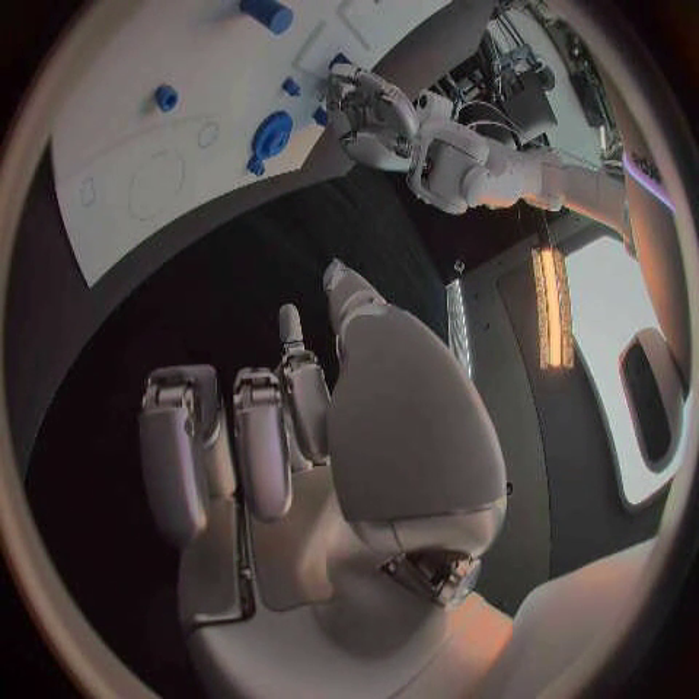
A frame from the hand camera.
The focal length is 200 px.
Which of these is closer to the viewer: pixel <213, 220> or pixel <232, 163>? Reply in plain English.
From the camera's viewpoint, the closer of pixel <213, 220> and pixel <232, 163> is pixel <232, 163>.
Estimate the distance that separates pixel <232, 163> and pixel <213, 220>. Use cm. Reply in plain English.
As the crow flies, pixel <232, 163> to pixel <213, 220> is 11.0 cm.
